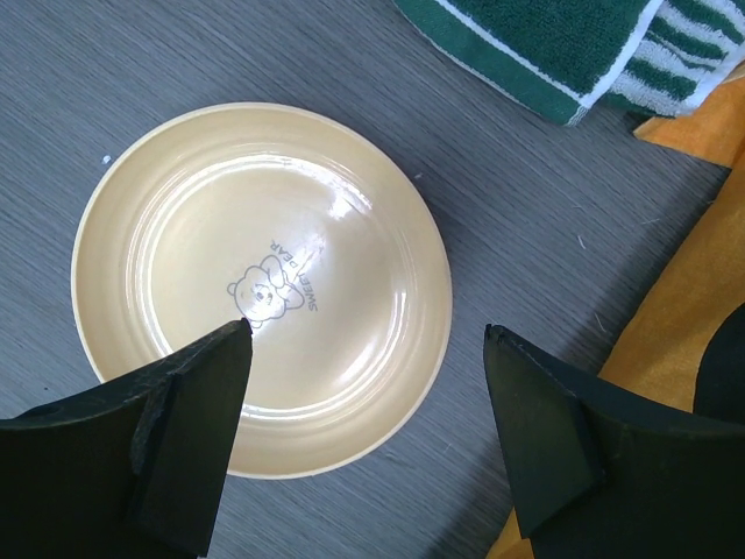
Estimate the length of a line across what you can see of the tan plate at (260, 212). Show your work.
True span ≈ 19.5 cm
Edges: (109, 171), (424, 395)
Span in pixels = √((424 − 109)² + (395 − 171)²) = 387 px
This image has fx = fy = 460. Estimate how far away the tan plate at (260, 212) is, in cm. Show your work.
Distance = focal length × true span ÷ span in pixels = 460 × 19.5 ÷ 387 = 23.2 cm
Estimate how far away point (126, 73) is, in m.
0.243
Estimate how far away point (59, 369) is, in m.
0.278
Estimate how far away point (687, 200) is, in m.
0.240
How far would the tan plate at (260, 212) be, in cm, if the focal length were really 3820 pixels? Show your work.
Distance = focal length × true span ÷ span in pixels = 3820 × 19.5 ÷ 387 = 192.5 cm
